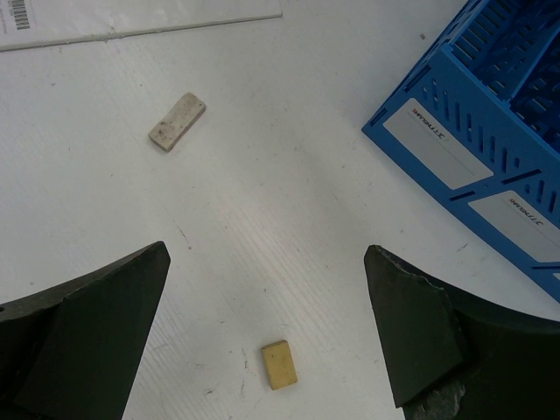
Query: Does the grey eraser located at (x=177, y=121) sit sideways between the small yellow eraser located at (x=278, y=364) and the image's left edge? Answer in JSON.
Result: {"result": "yes"}
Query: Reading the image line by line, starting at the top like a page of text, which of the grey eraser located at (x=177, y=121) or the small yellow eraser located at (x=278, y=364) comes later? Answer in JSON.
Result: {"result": "the small yellow eraser"}
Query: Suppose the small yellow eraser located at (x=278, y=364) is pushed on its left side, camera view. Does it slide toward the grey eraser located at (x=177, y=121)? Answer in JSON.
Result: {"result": "no"}
